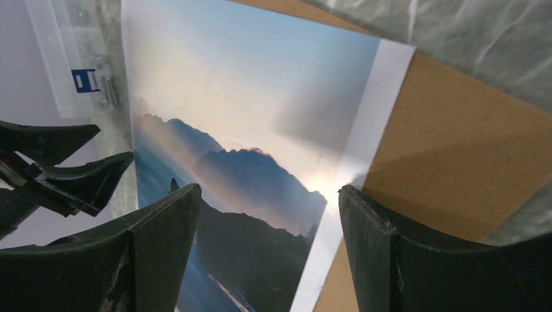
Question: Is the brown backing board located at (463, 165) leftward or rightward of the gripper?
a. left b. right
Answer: b.

